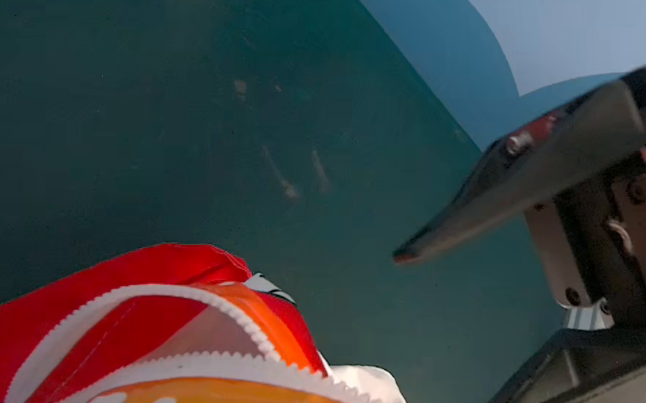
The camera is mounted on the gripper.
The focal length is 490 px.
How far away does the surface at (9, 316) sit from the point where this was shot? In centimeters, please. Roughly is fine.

about 30cm

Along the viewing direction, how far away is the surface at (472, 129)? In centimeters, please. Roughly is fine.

about 74cm

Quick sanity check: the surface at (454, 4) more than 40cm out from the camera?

yes

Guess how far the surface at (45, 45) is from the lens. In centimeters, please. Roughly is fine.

about 41cm

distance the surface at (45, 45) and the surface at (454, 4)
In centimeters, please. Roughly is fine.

about 47cm

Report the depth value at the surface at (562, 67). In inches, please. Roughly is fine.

about 25in

